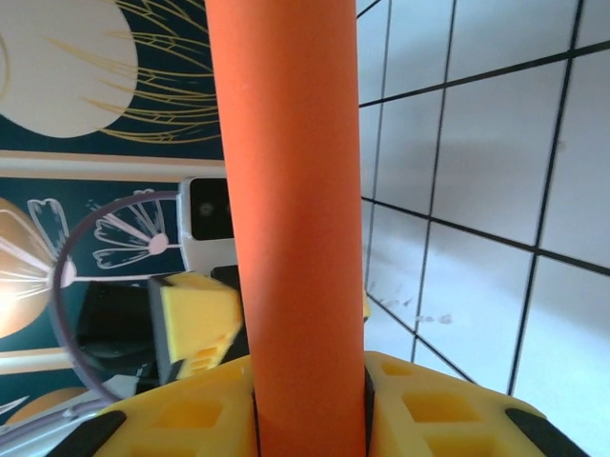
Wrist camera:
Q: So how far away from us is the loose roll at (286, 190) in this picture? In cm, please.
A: 5.9 centimetres
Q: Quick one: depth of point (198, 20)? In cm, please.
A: 62.7 centimetres
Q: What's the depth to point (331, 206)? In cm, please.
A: 6.1 centimetres
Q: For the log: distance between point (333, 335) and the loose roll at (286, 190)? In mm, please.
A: 26 millimetres
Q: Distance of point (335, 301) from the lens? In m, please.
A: 0.063 metres
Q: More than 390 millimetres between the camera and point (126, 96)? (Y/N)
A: Y
